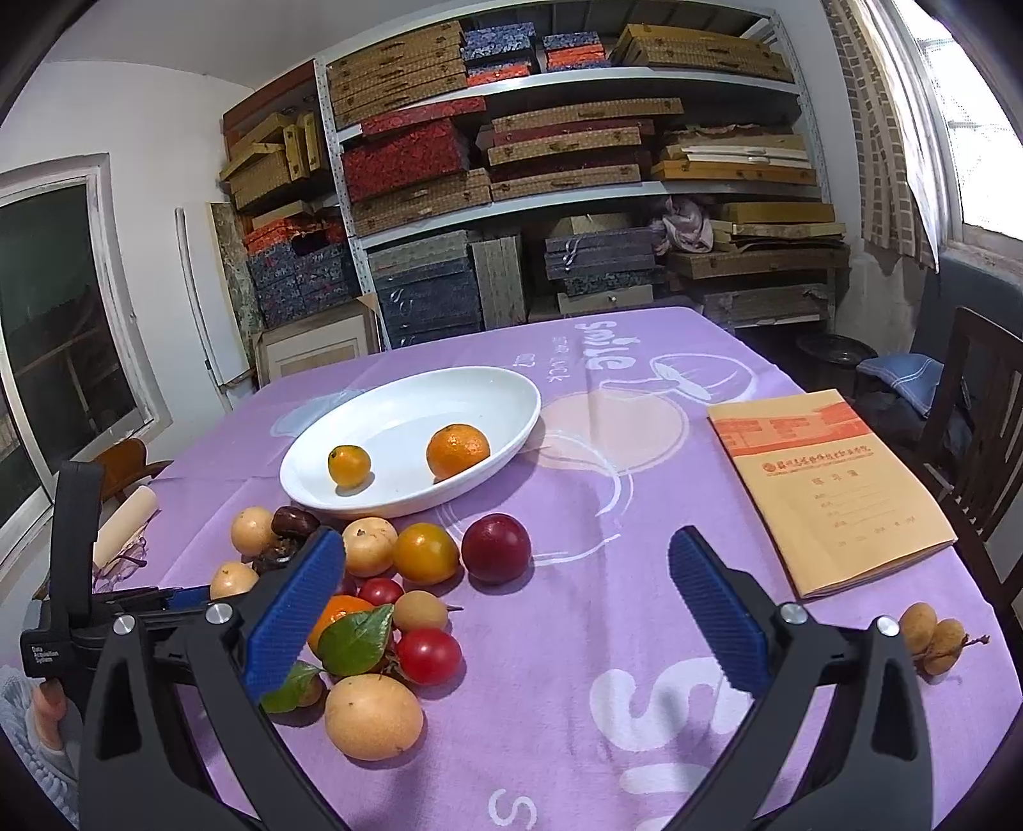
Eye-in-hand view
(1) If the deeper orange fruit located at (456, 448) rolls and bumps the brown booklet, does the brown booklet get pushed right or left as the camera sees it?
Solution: right
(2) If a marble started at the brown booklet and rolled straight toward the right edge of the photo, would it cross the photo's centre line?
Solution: no
